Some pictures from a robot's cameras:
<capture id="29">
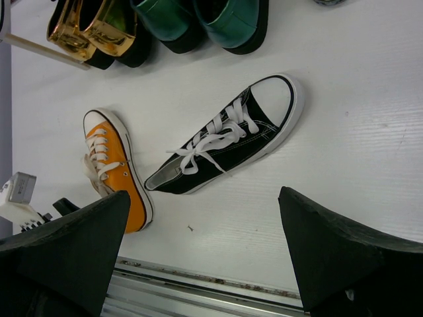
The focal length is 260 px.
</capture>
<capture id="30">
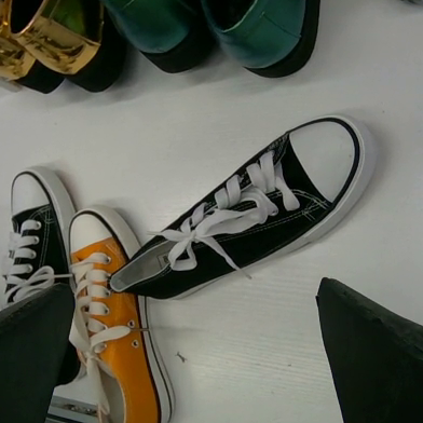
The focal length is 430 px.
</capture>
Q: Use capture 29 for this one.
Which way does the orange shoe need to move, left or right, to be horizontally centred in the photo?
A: right
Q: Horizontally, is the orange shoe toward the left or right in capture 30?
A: left
